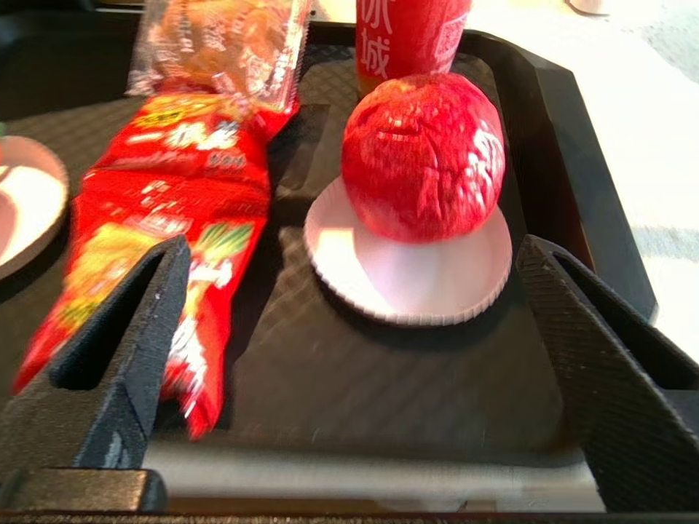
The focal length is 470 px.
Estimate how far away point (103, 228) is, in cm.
21.7
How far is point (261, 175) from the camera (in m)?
0.250
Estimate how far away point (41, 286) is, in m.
0.239
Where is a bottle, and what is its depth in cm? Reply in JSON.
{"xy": [411, 37], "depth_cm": 25.5}
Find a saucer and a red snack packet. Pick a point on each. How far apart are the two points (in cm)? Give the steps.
Saucer: pixel (407, 280), depth ≈ 24.5 cm
Red snack packet: pixel (171, 212), depth ≈ 22.4 cm
Offset in the image plane ≈ 12.2 cm
Depth offset = 24.5 - 22.4 = 2.1 cm
Distance = sqrt(offset in the image plane^2 + depth offset^2) = sqrt(12.2^2 + 2.1^2) = 12.4 cm
